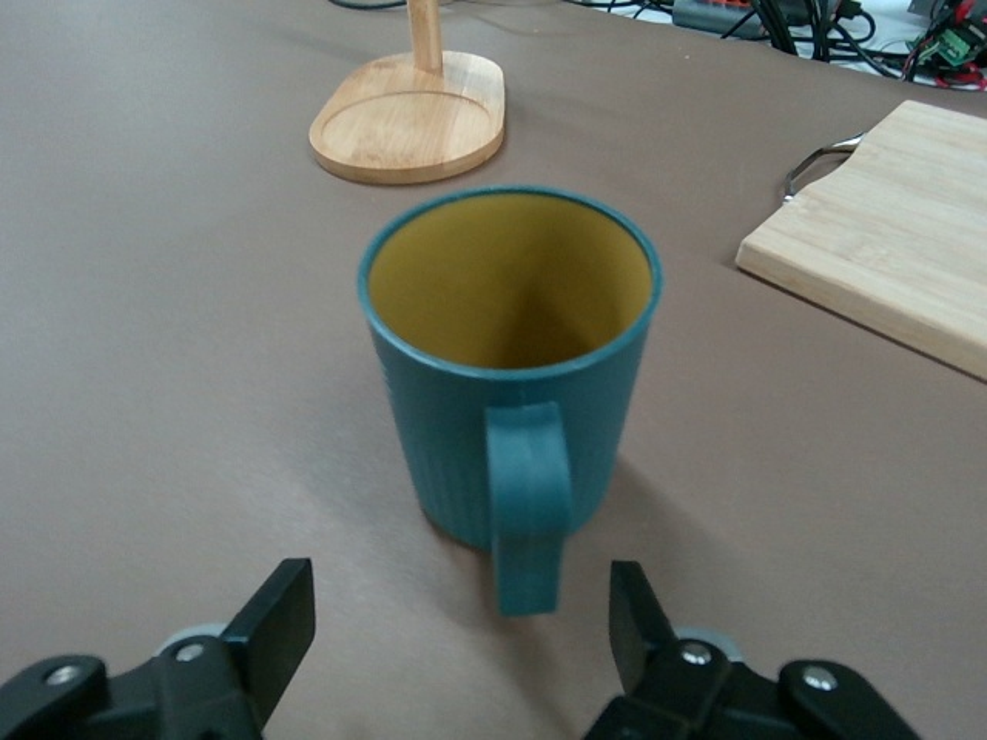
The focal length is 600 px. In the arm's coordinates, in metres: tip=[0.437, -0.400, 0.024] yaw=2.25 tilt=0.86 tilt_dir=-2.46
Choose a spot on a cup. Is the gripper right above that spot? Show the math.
Cup: pixel (509, 386)
Where the gripper would land: (467, 645)
Gap right in the picture: about 0.014 m
Gap up in the picture: about 0.024 m
Picture right, in the arm's axes = (cos(yaw), sin(yaw)) = (cos(2.25), sin(2.25)) = (-0.628, 0.778)
Picture up, in the arm's axes = (-sin(yaw), cos(yaw)) = (-0.778, -0.628)
Move = gap right * picture right + gap up * picture up = 0.014 * (-0.628, 0.778) + 0.024 * (-0.778, -0.628) = (-0.027, -0.004) m
Goal = tip + move = (0.437, -0.400) + (-0.027, -0.004) = (0.410, -0.404) m
Distance to move = sqrt((-0.027)^2 + (-0.004)^2) = 0.027 m
Lined up (within 0.02 m)? 0.027 >= 0.02, so no
